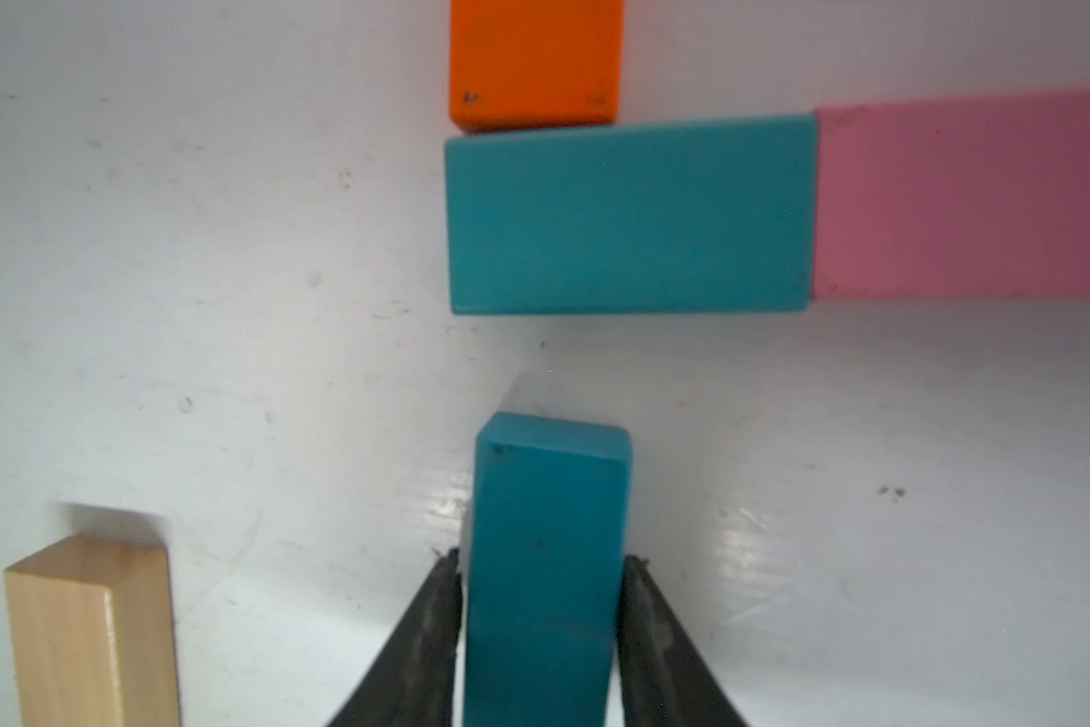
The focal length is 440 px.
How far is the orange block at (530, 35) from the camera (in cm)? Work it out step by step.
Real size ≈ 2.7 cm
Edges: (451, 35), (621, 35)
Size in the image = 621 - 451 = 170 px
Depth = focal length * real size / size in the image = 440 * 2.7 / 170 = 7.0 cm
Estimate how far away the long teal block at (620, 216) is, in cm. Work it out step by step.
Real size ≈ 5.8 cm
Edges: (448, 220), (814, 212)
Size in the image = sqrt((814 - 448)^2 + (220 - 212)^2) = 366 px
Depth = focal length * real size / size in the image = 440 * 5.8 / 366 = 7.0 cm
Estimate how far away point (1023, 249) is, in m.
0.065
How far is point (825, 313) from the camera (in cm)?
8.2
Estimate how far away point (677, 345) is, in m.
0.087
